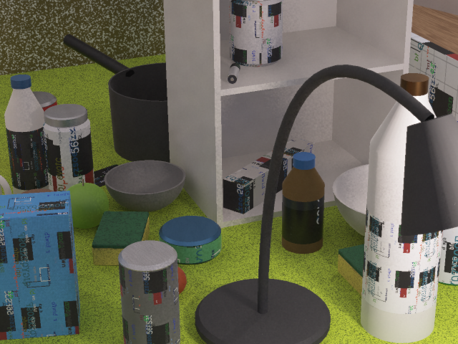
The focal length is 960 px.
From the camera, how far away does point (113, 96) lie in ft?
5.215

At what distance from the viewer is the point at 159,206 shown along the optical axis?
141.5cm

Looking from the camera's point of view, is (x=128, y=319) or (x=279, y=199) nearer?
(x=128, y=319)

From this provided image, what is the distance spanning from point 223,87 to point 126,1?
2.678ft

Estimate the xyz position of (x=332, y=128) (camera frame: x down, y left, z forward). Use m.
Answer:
(-0.074, -0.177, 1.653)

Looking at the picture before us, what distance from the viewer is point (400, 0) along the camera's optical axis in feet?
4.521

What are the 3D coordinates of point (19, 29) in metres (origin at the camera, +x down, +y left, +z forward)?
(-0.295, 0.434, 2.000)

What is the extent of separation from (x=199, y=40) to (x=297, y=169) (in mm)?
224

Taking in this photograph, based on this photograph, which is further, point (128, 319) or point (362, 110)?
point (362, 110)

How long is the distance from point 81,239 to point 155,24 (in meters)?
0.853

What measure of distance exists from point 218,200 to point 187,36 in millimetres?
237

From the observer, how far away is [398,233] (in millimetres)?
1068

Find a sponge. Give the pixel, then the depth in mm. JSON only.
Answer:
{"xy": [118, 235], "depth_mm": 1304}

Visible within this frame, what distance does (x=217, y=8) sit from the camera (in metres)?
1.256

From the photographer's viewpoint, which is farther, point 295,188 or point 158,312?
point 295,188

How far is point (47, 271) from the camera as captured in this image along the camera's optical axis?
43.67 inches

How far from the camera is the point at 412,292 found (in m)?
1.097

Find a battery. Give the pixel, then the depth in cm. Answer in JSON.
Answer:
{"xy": [233, 73], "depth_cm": 132.2}

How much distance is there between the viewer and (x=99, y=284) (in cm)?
125.2
